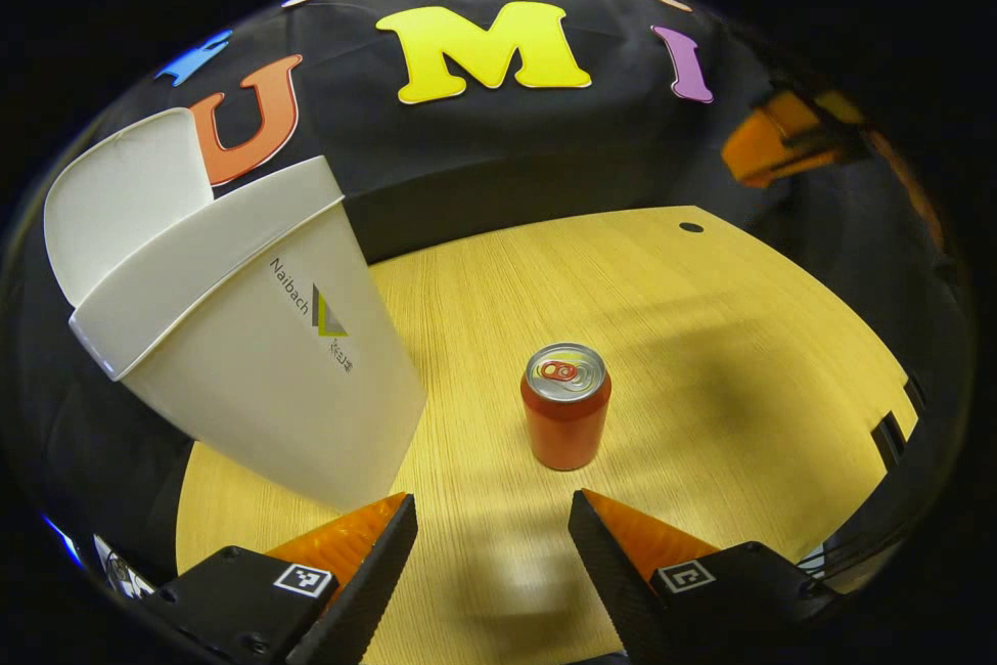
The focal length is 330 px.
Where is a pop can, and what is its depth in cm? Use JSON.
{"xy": [565, 404], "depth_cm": 18.8}
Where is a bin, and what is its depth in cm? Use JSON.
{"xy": [254, 340], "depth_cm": 13.6}
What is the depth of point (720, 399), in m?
0.267
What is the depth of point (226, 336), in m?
0.119
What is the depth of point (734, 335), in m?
0.317
